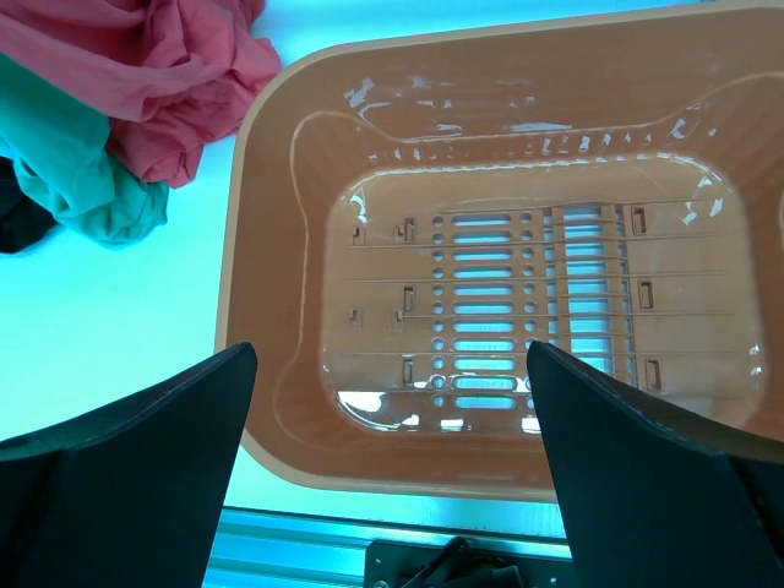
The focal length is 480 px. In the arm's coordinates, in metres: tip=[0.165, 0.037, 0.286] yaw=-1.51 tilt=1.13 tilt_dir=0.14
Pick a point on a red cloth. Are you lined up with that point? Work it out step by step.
Red cloth: pixel (175, 67)
Spot straight below the gripper: (445, 395)
Gap right in the image ≈ -0.206 m
Gap up in the image ≈ 0.259 m
Image right, in the arm's axes = (cos(yaw), sin(yaw)) = (cos(-1.51), sin(-1.51)) = (0.061, -0.998)
Image up, in the arm's axes = (-sin(yaw), cos(yaw)) = (0.998, 0.061)
Move = gap right × image right + gap up × image up = -0.206 × (0.061, -0.998) + 0.259 × (0.998, 0.061) = (0.246, 0.221) m
Target = tip + move = (0.165, 0.037) + (0.246, 0.221) = (0.411, 0.258) m
Length of the move = √(0.246² + 0.221²) = 0.331 m
Lined up (within 0.02 m)? 0.331 ≥ 0.02, so no
